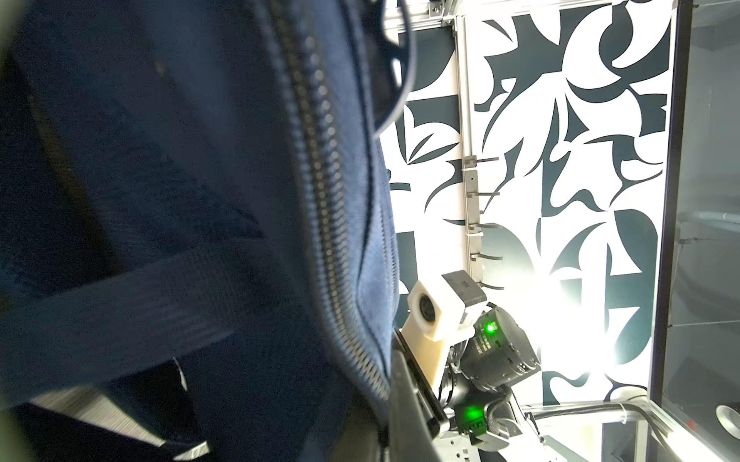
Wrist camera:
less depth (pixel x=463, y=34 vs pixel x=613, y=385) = pixel x=463, y=34
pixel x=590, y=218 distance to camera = 65.1 centimeters
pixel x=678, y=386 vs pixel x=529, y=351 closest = pixel x=529, y=351
